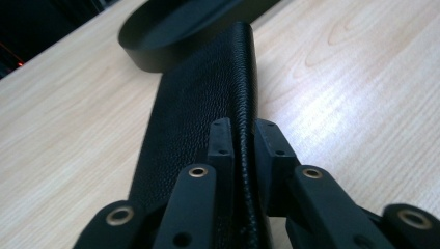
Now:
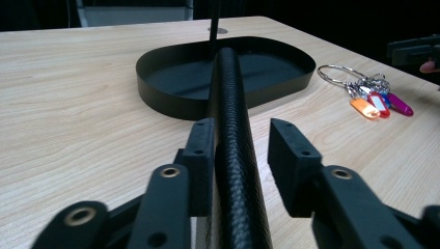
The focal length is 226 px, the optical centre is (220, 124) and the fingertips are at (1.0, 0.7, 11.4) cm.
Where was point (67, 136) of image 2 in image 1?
[82, 124]
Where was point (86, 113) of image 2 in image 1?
[94, 99]
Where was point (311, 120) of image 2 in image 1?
[329, 7]
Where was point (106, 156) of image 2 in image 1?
[111, 131]
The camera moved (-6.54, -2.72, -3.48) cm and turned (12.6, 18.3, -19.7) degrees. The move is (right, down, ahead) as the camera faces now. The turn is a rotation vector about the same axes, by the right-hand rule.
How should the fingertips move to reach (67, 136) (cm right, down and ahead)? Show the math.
Match in image 1: (82, 124)
Lens distortion: small
With the camera's turn undone = (82, 124) rotated by (-12.6, -18.3, 19.7) degrees = (-43, 105)
Disparity in x = -43 − 67 = -110 px
Pixels from centre = -43 − 220 = -263 px
Depth = (focal length × move right − pixels from centre × move ahead) ÷ disparity = (226 × (-6.54) − (-263) × (-3.48)) ÷ (-110) = (-1478.04 − 915.24) ÷ (-110) = -2393.28 ÷ (-110) = 21.8 cm
Right of the camera = (x − centre x) × depth ÷ focal length = (67 − 220) × 21.8 ÷ 226 = -14.8 cm
Down from the camera = (y − centre y) × depth ÷ focal length = (136 − 124) × 21.8 ÷ 226 = 1.2 cm
From the fingertips = (right, down, depth) − fingertips = (-14.8, 1.2, 21.8) − (1.0, 0.7, 11.4) = (-15.8, 0.5, 10.4) cm
Would the fingertips close on that exact spot? no
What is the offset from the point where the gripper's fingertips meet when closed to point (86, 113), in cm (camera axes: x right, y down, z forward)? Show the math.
Match in image 1: (94, 99)
Lens distortion: small
With the camera's turn undone = (94, 99) rotated by (-12.6, -18.3, 19.7) degrees = (-6, 83)
Disparity in x = -6 − 86 = -92 px
Pixels from centre = -6 − 220 = -226 px
Depth = (focal length × move right − pixels from centre × move ahead) ÷ disparity = (226 × (-6.54) − (-226) × (-3.48)) ÷ (-92) = (-1478.04 − 786.48) ÷ (-92) = -2264.52 ÷ (-92) = 24.6 cm
Right of the camera = (x − centre x) × depth ÷ focal length = (86 − 220) × 24.6 ÷ 226 = -14.6 cm
Down from the camera = (y − centre y) × depth ÷ focal length = (113 − 124) × 24.6 ÷ 226 = -1.2 cm
From the fingertips = (right, down, depth) − fingertips = (-14.6, -1.2, 24.6) − (1.0, 0.7, 11.4) = (-15.6, -1.9, 13.2) cm
Would the fingertips close on that exact spot? no
